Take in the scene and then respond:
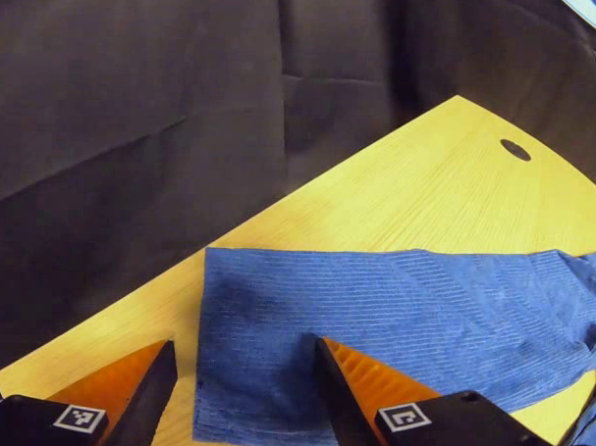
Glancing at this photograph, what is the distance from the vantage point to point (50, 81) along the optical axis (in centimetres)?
29.6

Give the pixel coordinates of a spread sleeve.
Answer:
(378, 322)

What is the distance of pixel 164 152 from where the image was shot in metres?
0.52

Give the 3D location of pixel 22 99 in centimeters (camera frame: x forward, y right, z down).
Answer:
(27.5, -36.6, -21.0)

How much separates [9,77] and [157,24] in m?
0.25

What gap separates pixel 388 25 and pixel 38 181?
2.378ft

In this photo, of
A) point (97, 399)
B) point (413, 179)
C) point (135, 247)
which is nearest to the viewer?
point (97, 399)

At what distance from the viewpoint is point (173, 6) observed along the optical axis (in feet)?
1.18

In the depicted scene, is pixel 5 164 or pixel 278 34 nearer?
pixel 5 164

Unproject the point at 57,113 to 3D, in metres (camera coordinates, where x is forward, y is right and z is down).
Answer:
(0.332, -0.338, -0.194)

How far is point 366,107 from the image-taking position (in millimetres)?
669

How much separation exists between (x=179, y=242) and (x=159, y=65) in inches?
16.88

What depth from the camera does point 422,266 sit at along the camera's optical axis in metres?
0.21

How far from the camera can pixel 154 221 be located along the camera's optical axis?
1.895 ft

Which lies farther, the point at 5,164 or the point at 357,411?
the point at 5,164

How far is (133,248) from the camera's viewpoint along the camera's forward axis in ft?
1.86

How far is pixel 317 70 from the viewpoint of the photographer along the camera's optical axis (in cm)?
60.4
